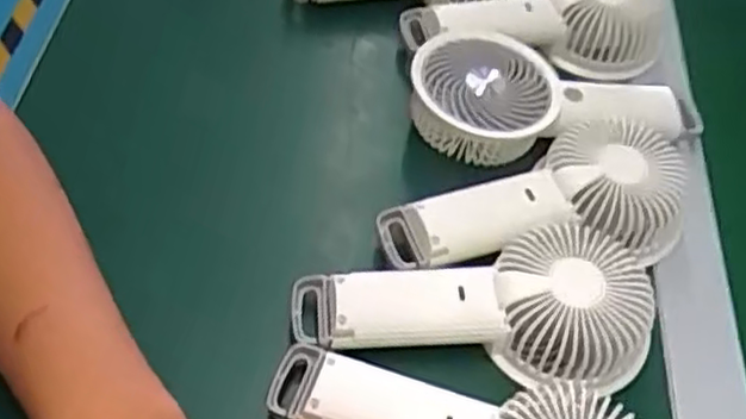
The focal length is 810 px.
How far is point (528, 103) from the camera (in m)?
0.477
